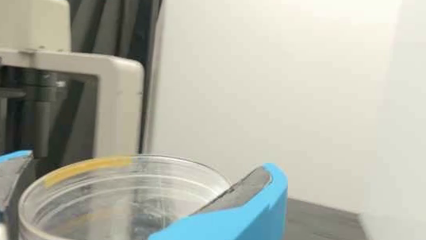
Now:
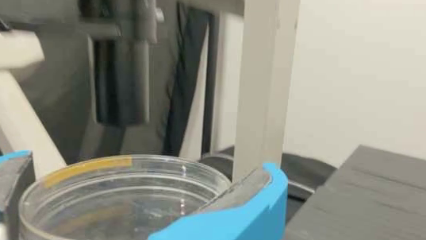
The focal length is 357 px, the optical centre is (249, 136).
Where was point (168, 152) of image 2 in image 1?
hidden
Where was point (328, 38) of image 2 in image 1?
[238, 104]
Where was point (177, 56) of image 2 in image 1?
hidden
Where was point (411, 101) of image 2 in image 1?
[304, 156]
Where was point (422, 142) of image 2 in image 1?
[314, 191]
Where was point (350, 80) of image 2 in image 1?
[256, 139]
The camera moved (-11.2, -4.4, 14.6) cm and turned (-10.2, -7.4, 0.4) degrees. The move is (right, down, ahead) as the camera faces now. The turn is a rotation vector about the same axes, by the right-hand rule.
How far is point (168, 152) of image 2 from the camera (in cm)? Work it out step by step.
Match in image 1: hidden, so can't triangulate
Estimated depth ≈ 138.8 cm
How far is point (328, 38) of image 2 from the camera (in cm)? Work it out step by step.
Match in image 1: (238, 104)
Lens distortion: small
Corrected for the turn = (238, 104) rotated by (10.2, 7.4, -0.4) degrees = (284, 38)
Shift in x = 284 − 328 = -44 px
Pixels from centre = 284 − 249 = 35 px
Depth = (focal length × move right − pixels from centre × move ahead) / shift = (357 × (-11.2) − 35 × 14.6) / (-44) = (-3998.4 − 511) / (-44) = -4509.4 / (-44) = 102.5 cm
